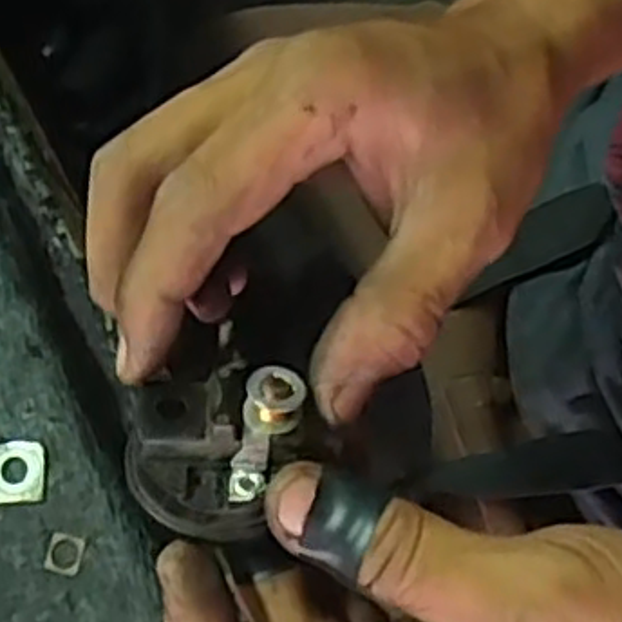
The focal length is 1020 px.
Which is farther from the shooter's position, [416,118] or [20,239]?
[20,239]

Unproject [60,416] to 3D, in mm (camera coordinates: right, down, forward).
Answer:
(-76, 32, 307)

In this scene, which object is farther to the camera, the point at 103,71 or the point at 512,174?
the point at 103,71

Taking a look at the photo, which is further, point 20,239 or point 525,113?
point 20,239

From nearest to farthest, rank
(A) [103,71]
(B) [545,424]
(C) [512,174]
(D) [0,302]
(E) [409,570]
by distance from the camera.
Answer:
(E) [409,570] < (C) [512,174] < (D) [0,302] < (B) [545,424] < (A) [103,71]

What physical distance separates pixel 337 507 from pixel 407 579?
0.023m

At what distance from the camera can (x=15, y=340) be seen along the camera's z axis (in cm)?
31.3

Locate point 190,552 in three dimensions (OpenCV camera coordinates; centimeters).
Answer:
(-2.9, 5.9, 25.1)

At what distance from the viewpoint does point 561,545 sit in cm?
23.8

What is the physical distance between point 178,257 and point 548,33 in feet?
0.423

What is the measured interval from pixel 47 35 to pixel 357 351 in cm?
77.0

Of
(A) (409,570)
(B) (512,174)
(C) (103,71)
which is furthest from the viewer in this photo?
(C) (103,71)

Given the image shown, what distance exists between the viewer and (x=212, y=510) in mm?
248

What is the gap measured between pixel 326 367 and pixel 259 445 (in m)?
0.025

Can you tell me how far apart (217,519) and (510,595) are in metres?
0.070

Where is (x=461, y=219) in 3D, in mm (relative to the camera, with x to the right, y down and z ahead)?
(38, -23, 259)

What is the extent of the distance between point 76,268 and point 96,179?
9.0cm

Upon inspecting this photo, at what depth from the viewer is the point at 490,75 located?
26.8 centimetres

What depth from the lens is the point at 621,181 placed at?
1.391 feet

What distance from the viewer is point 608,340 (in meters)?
0.502

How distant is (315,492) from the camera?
9.66 inches

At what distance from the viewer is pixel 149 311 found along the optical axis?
247 mm

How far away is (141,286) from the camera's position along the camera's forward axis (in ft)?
0.809
